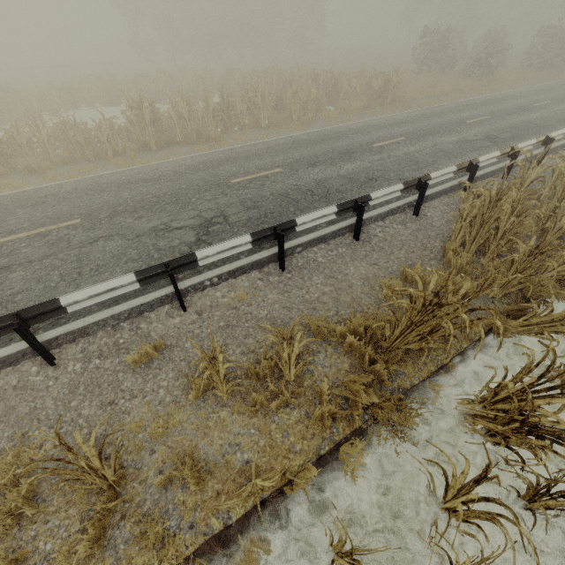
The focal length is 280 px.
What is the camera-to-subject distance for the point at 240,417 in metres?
3.62

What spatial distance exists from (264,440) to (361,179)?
25.0ft

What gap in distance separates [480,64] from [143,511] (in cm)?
3304

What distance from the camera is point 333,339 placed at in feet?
14.6

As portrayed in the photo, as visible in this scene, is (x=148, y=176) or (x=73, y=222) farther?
(x=148, y=176)

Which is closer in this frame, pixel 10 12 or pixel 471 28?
pixel 471 28

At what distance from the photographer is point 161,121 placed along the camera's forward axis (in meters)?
12.8

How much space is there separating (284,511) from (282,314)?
8.70 feet

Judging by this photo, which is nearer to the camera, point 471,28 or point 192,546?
point 192,546

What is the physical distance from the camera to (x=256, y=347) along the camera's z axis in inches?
173

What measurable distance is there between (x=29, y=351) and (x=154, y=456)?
9.11 feet

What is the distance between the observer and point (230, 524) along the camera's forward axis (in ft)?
9.81

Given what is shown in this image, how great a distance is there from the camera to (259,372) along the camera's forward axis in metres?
3.87

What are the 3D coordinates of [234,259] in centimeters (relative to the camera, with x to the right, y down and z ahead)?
(-99, -46, 583)

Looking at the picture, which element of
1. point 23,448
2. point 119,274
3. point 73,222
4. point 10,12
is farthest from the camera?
point 10,12

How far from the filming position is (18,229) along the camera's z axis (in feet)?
22.3

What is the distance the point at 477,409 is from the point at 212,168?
371 inches

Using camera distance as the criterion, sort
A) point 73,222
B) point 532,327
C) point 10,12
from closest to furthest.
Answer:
point 532,327 < point 73,222 < point 10,12

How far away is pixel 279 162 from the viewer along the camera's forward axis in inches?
381

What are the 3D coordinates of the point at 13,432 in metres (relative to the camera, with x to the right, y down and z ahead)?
(-3.23, 1.80, 3.40)

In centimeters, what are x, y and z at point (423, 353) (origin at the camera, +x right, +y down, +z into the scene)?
(214, 108, 429)
